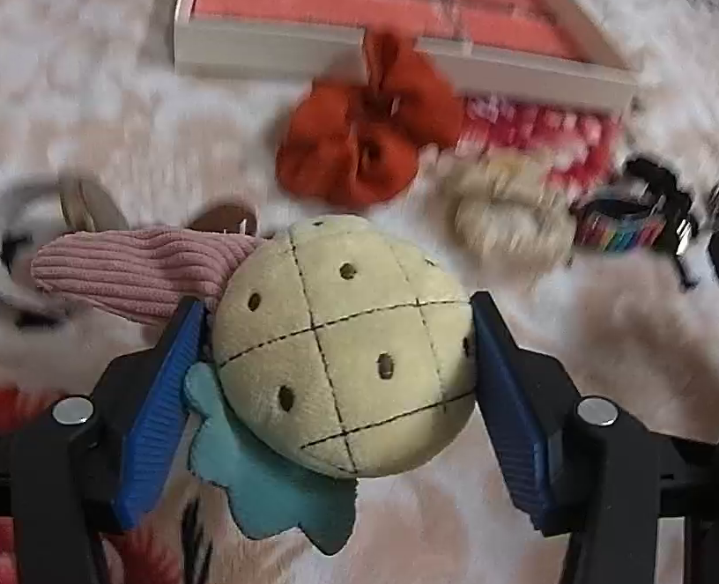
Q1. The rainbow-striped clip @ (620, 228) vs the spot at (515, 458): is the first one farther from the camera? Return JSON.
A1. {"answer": true}

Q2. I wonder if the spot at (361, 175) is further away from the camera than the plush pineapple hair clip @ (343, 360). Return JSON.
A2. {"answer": true}

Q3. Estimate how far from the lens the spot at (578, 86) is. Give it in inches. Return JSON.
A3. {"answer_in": 13.5}

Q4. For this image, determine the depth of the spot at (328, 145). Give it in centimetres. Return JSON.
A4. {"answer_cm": 24.8}

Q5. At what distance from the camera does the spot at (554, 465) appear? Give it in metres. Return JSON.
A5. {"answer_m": 0.074}

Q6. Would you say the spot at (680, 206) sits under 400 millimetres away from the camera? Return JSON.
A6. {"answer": true}

